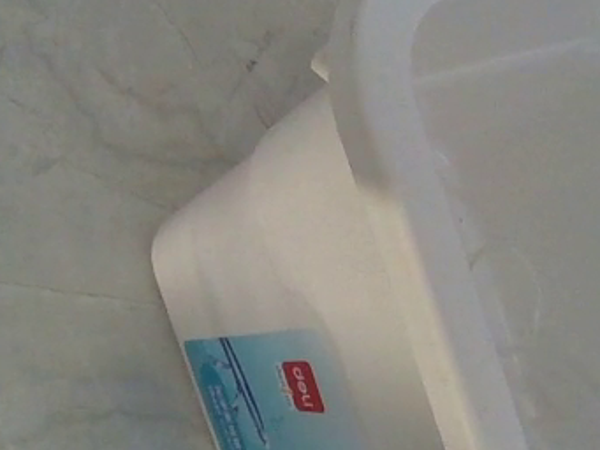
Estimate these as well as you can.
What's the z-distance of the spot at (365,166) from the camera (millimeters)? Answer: It's 126 mm away.
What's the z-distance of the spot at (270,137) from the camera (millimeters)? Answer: It's 186 mm away.
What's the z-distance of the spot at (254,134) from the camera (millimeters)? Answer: It's 319 mm away.
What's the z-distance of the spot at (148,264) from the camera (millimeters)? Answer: It's 277 mm away.
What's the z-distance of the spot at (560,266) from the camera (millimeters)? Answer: It's 351 mm away.
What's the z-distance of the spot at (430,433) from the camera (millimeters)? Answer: It's 144 mm away.
